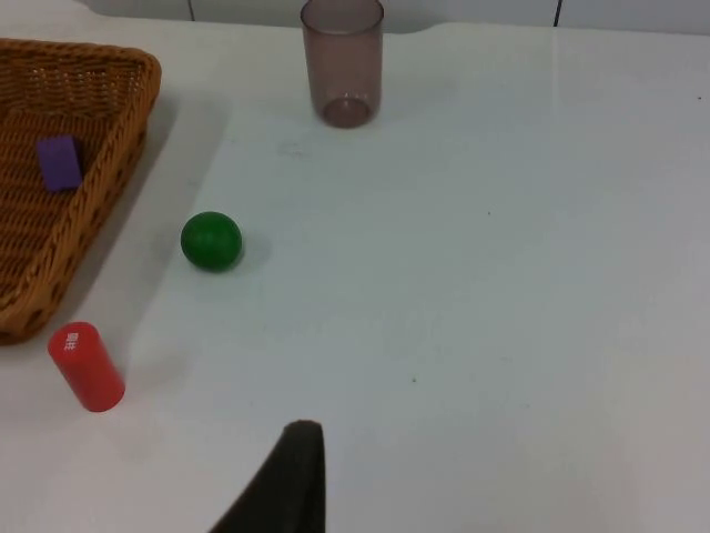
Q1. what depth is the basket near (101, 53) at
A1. 591 millimetres

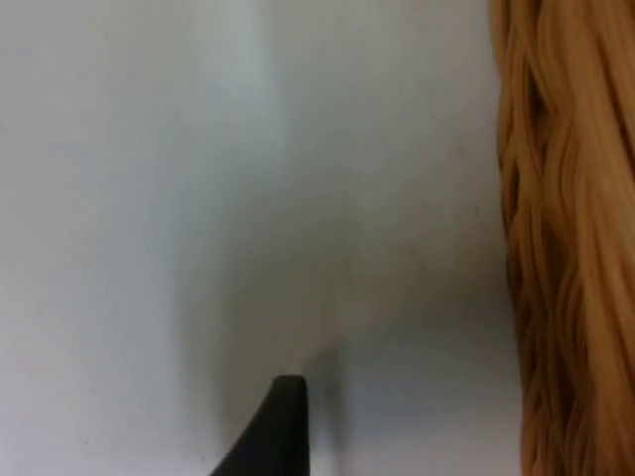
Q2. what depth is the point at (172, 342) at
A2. 114 millimetres

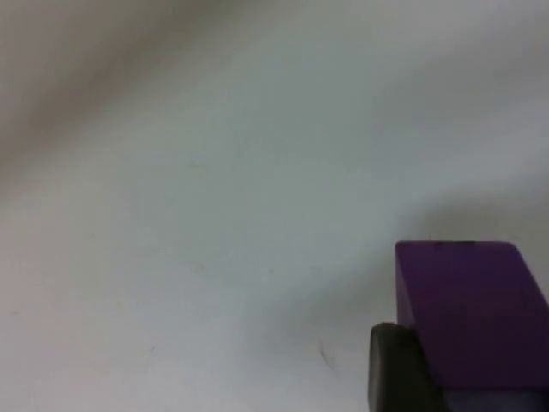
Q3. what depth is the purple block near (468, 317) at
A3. 118 millimetres

